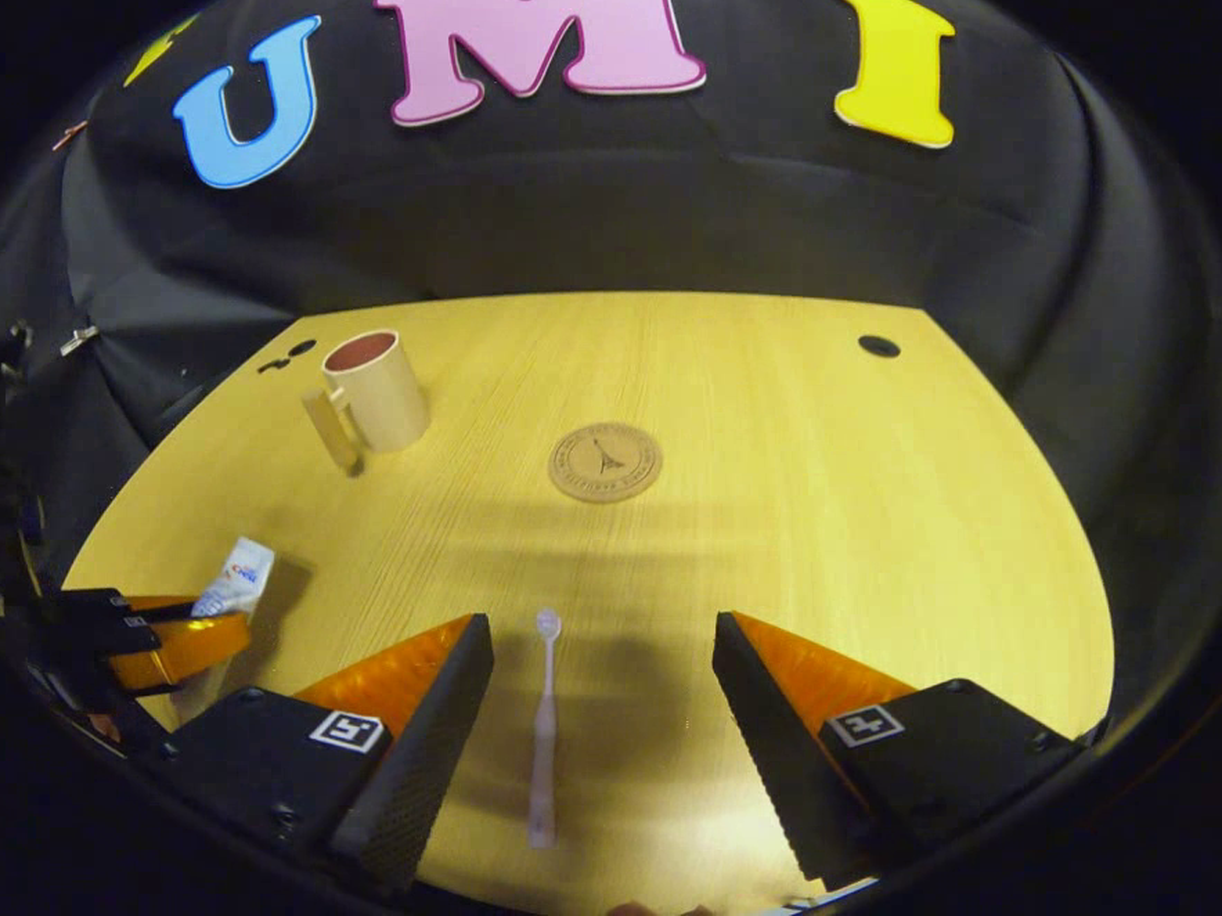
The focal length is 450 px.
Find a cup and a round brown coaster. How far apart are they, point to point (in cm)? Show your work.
Cup: at (375, 392), depth ≈ 33.5 cm
Round brown coaster: at (609, 454), depth ≈ 34.5 cm
Difference across the image ≈ 19.8 cm
Depth difference = 34.5 − 33.5 = 1.0 cm
Straight-line distance = √(difference across the image² + depth difference²) = √(19.8² + 1.0²) = 19.8 cm
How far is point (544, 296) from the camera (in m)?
0.598
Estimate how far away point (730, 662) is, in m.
0.118
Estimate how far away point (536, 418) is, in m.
0.390
